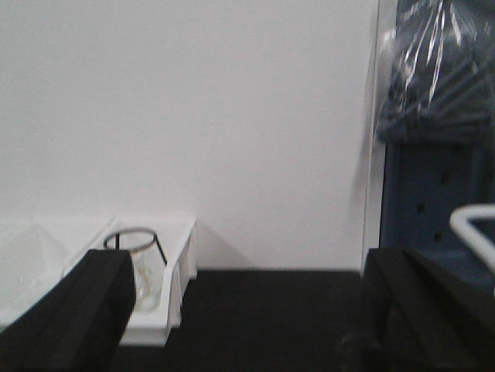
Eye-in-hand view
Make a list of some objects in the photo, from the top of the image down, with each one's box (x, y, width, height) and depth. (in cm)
clear plastic bag: [375, 0, 120, 144], 55.4 cm
white plastic tray: [0, 218, 197, 128], 71.4 cm

